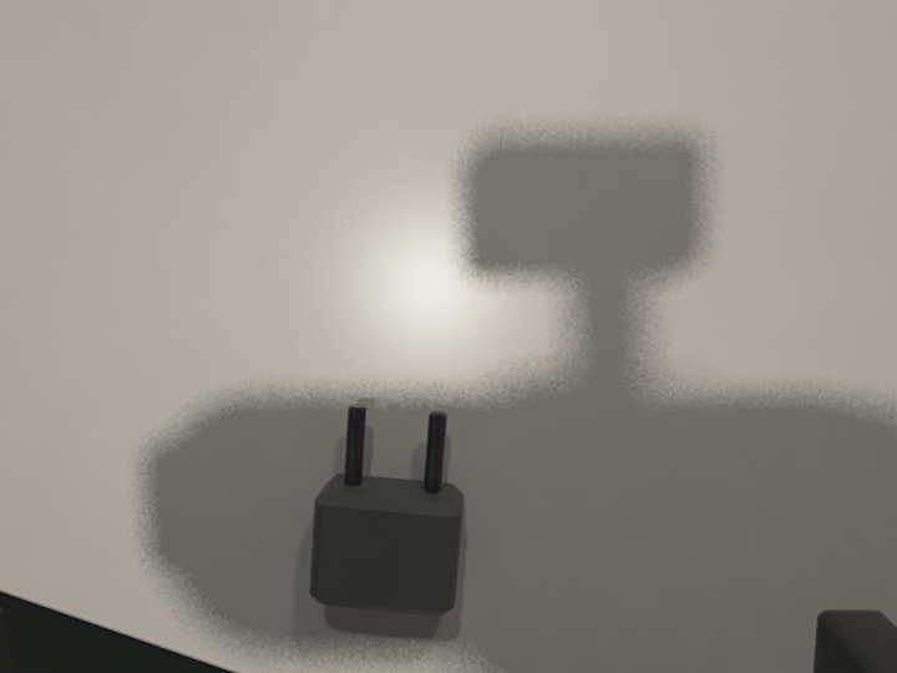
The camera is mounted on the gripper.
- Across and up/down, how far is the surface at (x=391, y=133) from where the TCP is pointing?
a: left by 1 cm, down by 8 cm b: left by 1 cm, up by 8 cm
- b: left by 1 cm, up by 8 cm
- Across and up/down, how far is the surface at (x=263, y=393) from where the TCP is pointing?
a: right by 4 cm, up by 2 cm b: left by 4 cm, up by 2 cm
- b: left by 4 cm, up by 2 cm
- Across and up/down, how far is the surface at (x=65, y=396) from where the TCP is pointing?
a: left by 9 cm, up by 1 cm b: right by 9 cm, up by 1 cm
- a: left by 9 cm, up by 1 cm
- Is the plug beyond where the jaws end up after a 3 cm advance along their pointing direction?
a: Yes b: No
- a: Yes
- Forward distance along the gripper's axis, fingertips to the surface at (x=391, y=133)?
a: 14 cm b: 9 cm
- b: 9 cm
